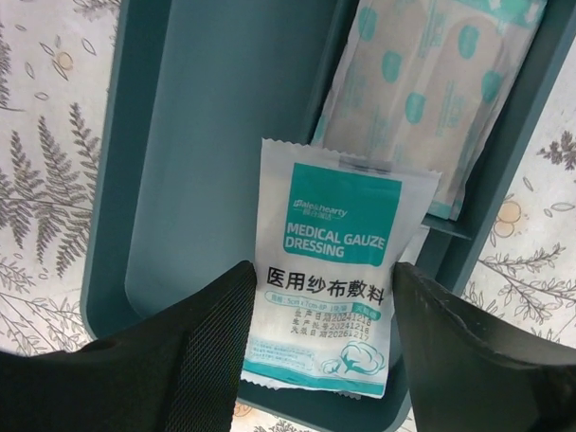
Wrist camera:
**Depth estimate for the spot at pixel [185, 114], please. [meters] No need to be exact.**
0.19 meters.

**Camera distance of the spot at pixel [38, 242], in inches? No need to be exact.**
9 inches.

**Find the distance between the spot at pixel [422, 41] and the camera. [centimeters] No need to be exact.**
15 centimeters.

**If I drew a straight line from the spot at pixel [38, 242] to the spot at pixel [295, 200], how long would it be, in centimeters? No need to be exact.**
16 centimeters.

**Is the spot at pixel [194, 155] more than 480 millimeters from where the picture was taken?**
No.

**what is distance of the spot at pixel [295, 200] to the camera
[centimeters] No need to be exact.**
14 centimeters.

